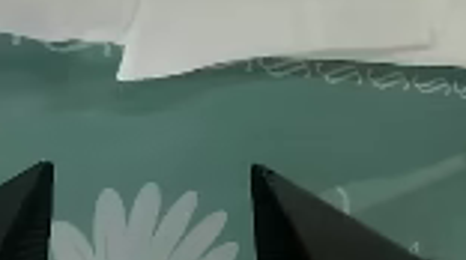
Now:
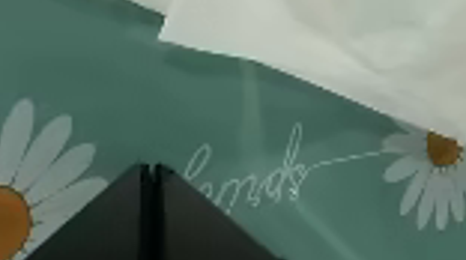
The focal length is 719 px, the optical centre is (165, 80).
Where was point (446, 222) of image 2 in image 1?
out of view
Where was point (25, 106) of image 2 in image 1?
[191, 198]
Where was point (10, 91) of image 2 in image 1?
[181, 180]
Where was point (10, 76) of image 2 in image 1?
[185, 165]
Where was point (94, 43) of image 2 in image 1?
[268, 140]
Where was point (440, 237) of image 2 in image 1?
out of view
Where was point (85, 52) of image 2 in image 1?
[258, 148]
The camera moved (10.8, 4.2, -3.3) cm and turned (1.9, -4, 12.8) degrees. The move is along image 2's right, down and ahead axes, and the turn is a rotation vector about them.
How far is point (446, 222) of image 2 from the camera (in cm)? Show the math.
Same point in image 1: out of view, so can't triangulate
Depth by eye ≈ 49.2 cm
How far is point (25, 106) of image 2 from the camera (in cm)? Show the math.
Same point in image 1: (191, 198)
Lens distortion: small
With the camera's turn undone = (191, 198) rotated by (-1.9, 4, -12.8) degrees = (270, 209)
Parallax in x = 270 - 25 = 245 px
Pixels from centre = 270 - 165 = 105 px
Depth = (focal length · move right - pixels from centre · move ahead) / parallax = (719 · 10.8 - 105 · (-3.3)) / 245 = (7765.2 - (-346.5)) / 245 = 8111.7 / 245 = 33.1 cm
